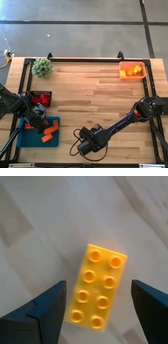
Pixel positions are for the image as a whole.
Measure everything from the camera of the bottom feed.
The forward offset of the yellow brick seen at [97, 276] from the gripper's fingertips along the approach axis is 0.006 m.
